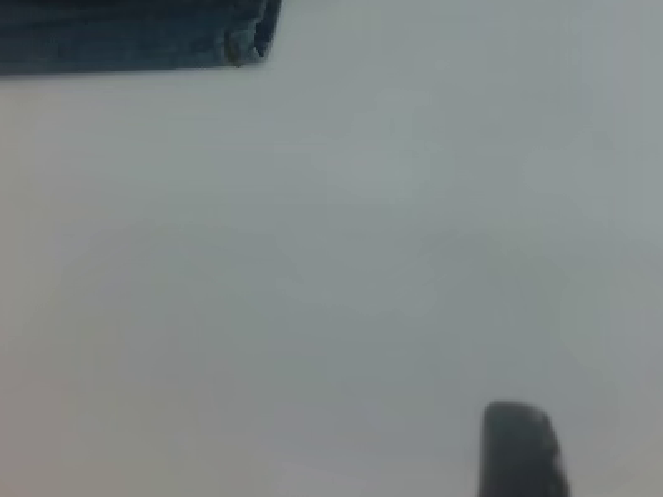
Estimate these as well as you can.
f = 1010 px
(1) Find the depth of the spot at (x=339, y=288).
Solution: about 460 millimetres
(2) Given the spot at (x=142, y=441) and the spot at (x=446, y=78), return the one closer to the camera.
Solution: the spot at (x=142, y=441)
(3) How far away does the spot at (x=178, y=220) sit from the point where this was shot?
Solution: about 480 millimetres
(4) Along the viewing direction, how far away is the spot at (x=459, y=348)?
Solution: about 444 millimetres
(5) How far is the spot at (x=564, y=323) from where the picture was taken?
Solution: about 449 millimetres
